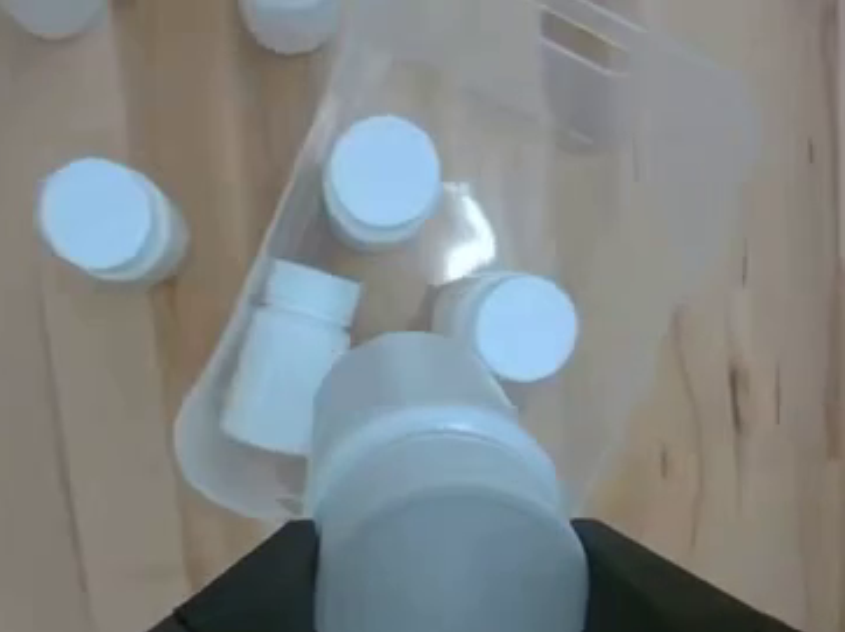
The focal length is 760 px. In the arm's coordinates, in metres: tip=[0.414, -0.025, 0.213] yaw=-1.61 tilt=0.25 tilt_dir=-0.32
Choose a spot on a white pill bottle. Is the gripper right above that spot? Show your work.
White pill bottle: pixel (437, 544)
Where the gripper would land: (446, 549)
Error right in the picture ≈ -0.004 m
Error up in the picture ≈ 0.005 m
Picture right, in the arm's axes = (cos(yaw), sin(yaw)) = (cos(-1.61), sin(-1.61)) = (-0.039, -0.999)
Picture up, in the arm's axes = (-sin(yaw), cos(yaw)) = (0.999, -0.039)
Move = error right * picture right + error up * picture up = -0.004 * (-0.039, -0.999) + 0.005 * (0.999, -0.039) = (0.005, 0.004) m
Goal = tip + move = (0.414, -0.025) + (0.005, 0.004) = (0.419, -0.021) m
Length of the move = sqrt(0.005^2 + 0.004^2) = 0.006 m
Lined up (within 0.02 m)? 0.006 < 0.02, so yes
